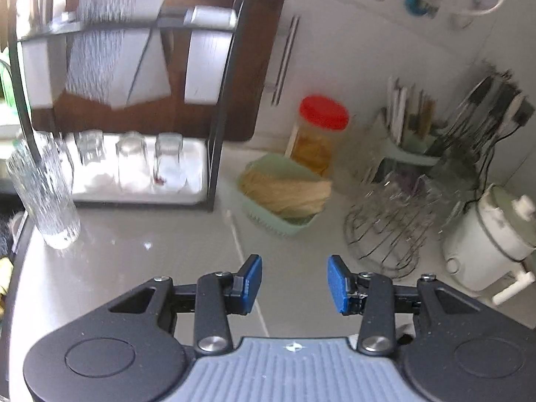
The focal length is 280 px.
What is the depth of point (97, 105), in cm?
32.8
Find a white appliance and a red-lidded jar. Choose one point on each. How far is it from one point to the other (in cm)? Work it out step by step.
White appliance: at (488, 245), depth ≈ 43.1 cm
Red-lidded jar: at (323, 119), depth ≈ 45.7 cm
Offset in the image plane ≈ 39.1 cm
Depth offset = 45.7 − 43.1 = 2.6 cm
Distance = √(offset in the image plane² + depth offset²) = √(39.1² + 2.6²) = 39.2 cm
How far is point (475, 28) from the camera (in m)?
0.429
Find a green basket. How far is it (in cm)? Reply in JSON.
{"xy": [274, 165], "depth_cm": 49.5}
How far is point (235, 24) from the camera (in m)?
0.245
